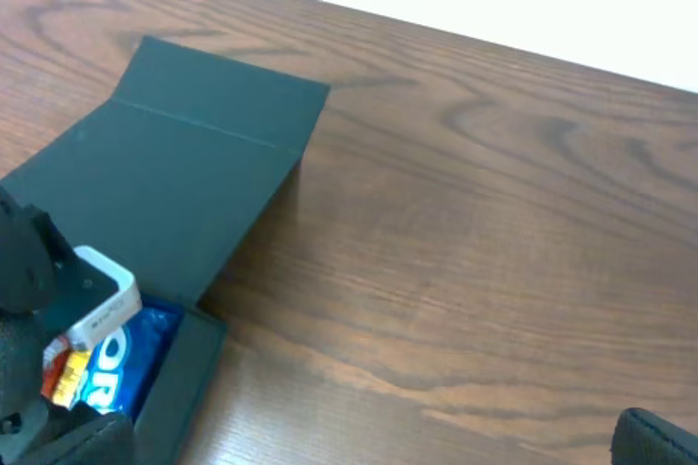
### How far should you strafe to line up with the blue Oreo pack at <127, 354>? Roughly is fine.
left 0.16 metres

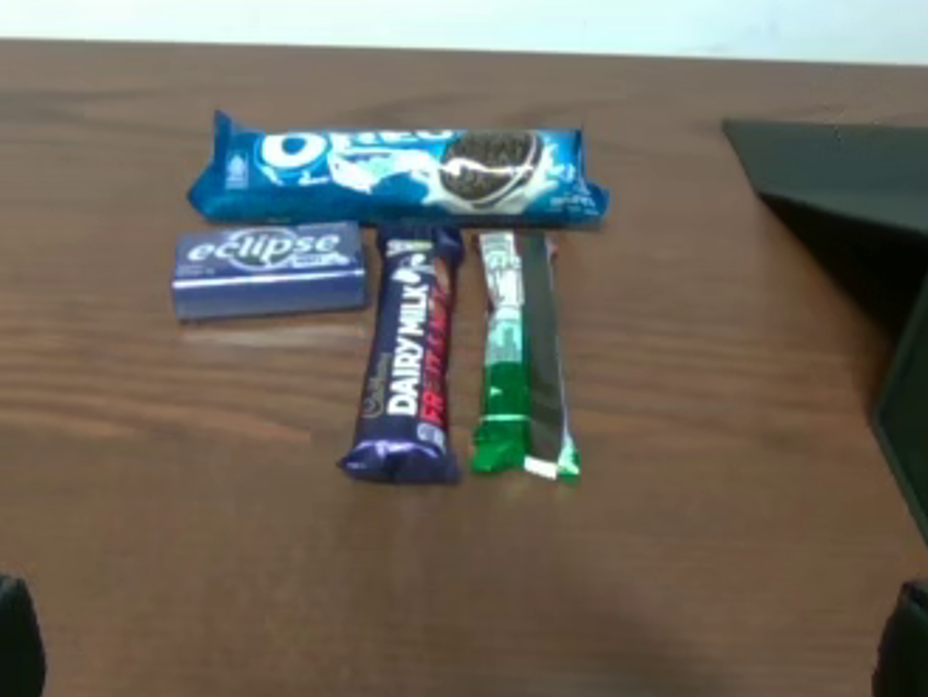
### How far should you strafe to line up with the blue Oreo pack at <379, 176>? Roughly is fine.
left 0.03 metres

